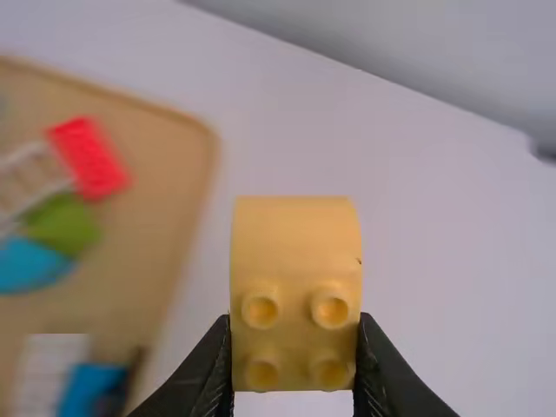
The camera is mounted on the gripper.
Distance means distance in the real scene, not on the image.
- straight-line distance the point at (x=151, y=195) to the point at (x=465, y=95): 359 mm
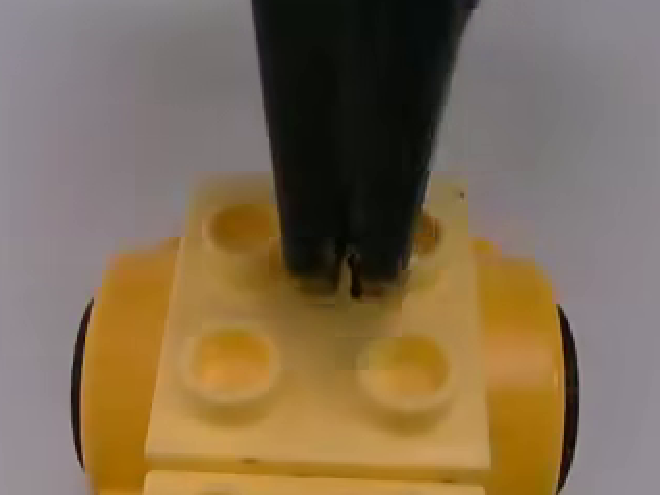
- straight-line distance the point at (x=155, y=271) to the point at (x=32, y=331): 51 mm
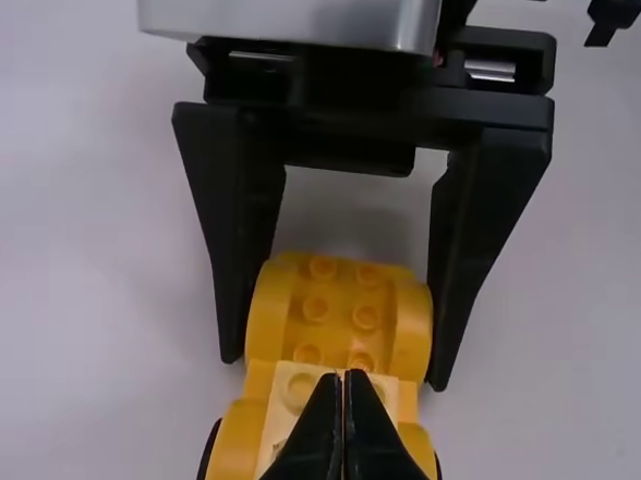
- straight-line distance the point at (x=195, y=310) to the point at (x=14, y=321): 58 mm
